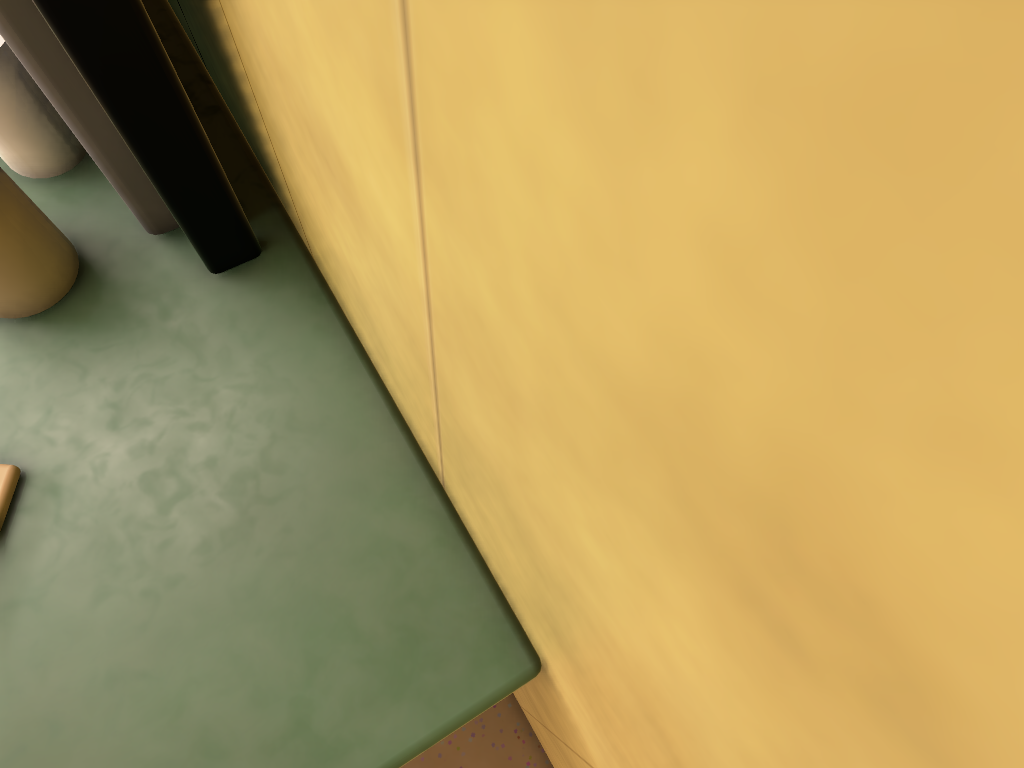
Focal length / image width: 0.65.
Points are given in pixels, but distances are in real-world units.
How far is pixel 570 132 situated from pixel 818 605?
0.330 ft

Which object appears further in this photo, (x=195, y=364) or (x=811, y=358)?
(x=195, y=364)

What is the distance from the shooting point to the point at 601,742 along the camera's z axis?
512mm

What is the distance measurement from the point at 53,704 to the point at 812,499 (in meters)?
0.67

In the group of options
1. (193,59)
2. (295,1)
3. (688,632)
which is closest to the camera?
(688,632)

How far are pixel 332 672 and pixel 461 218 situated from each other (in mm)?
505

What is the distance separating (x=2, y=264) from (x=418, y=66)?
2.038ft

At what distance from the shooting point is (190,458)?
0.65 m

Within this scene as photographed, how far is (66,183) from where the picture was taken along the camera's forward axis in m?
0.75

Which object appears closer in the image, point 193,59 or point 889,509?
point 889,509

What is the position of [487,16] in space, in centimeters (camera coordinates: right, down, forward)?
(-0.5, -7.3, 13.4)

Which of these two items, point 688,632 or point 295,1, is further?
point 295,1

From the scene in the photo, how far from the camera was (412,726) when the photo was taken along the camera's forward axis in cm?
57.8

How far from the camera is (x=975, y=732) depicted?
0.10 m

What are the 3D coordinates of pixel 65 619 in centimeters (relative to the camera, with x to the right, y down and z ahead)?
(-38.9, 20.5, 58.8)

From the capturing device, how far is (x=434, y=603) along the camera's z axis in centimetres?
61.6

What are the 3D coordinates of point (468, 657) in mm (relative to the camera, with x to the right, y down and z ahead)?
(-39, 244, 601)

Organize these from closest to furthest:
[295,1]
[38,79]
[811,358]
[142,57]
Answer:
[811,358]
[295,1]
[142,57]
[38,79]

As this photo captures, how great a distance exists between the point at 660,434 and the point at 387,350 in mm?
415

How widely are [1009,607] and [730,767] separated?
0.18m

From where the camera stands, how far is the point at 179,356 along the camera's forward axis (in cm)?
68.5

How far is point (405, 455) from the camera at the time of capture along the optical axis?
0.67m

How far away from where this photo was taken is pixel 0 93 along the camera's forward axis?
2.126 ft
